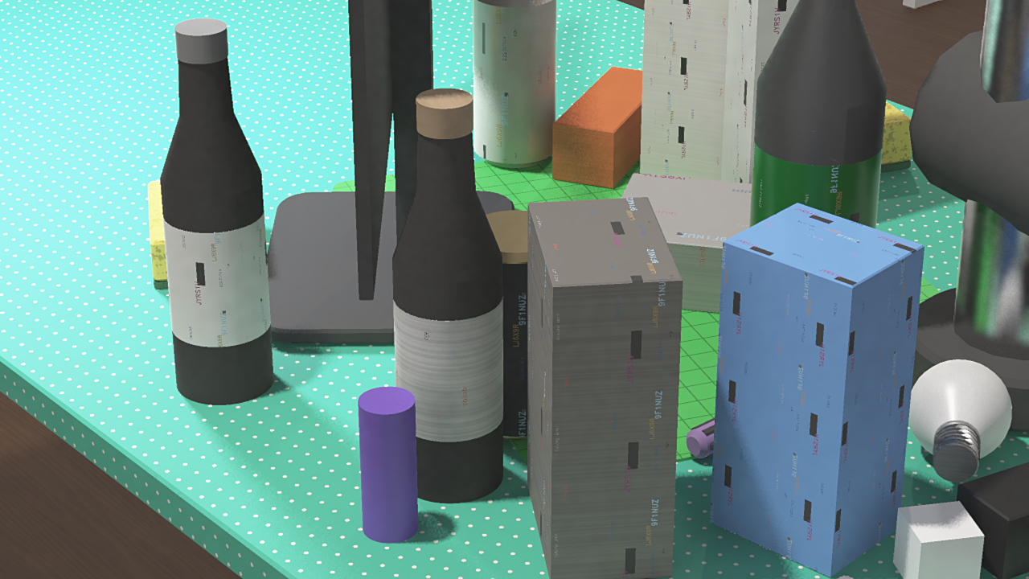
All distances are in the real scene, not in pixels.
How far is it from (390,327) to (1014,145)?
40.9 centimetres

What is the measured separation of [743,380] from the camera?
1.140m

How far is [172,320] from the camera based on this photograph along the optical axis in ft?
4.286

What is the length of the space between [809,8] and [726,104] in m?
0.303

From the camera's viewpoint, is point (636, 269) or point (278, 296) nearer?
point (636, 269)

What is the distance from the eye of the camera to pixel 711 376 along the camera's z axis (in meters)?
1.340

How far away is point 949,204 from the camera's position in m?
1.577

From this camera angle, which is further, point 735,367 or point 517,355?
point 517,355

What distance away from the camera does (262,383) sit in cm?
132.1

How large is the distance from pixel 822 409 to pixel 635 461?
0.327 feet

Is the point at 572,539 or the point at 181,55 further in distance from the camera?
the point at 181,55

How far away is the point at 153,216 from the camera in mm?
1474

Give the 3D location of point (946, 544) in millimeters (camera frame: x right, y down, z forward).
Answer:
(223, 132, 1117)

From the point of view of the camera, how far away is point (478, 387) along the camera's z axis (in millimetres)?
1185

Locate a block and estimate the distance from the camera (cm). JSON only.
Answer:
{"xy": [600, 131], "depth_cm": 158.0}

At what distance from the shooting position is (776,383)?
3.689 feet

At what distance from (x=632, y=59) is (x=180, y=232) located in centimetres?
67.1

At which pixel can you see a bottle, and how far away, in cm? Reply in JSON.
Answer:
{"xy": [215, 232], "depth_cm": 126.1}

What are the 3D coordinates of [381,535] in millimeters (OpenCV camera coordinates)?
(-72, 133, 1174)
